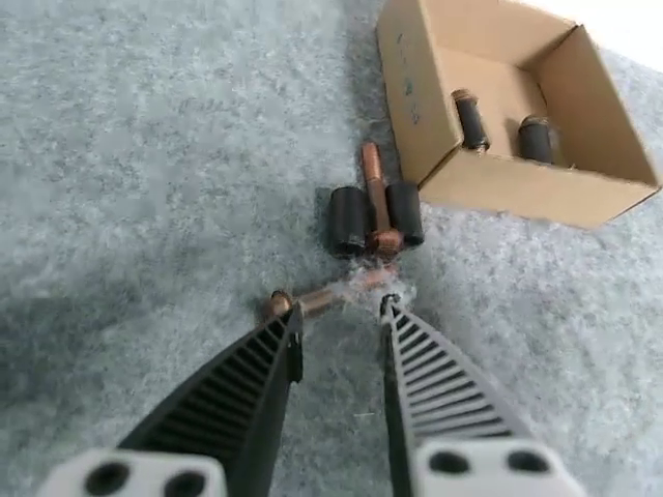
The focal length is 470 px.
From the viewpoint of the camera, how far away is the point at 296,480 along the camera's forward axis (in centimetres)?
17.6

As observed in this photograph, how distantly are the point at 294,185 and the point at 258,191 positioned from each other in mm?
21

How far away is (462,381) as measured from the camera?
10.0 cm

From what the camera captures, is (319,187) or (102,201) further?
(319,187)

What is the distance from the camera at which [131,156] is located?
21.8 cm

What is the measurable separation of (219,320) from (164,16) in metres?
0.18

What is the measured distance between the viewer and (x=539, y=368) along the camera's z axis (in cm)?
24.2

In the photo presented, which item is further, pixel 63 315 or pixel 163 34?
pixel 163 34

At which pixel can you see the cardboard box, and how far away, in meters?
(518,191), 0.269 meters

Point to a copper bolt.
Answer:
[375,198]

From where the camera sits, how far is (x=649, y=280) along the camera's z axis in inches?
12.46

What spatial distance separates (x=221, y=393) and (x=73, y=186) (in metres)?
0.15

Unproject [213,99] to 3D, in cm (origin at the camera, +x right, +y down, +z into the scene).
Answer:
(-6.3, -8.0, 25.2)

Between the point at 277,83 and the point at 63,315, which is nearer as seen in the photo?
the point at 63,315

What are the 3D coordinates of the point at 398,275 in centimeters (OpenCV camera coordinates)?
(3.5, 1.4, 24.2)

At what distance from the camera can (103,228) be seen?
19.7 cm

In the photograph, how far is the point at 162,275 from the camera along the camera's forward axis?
0.20 meters

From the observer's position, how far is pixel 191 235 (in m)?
0.21
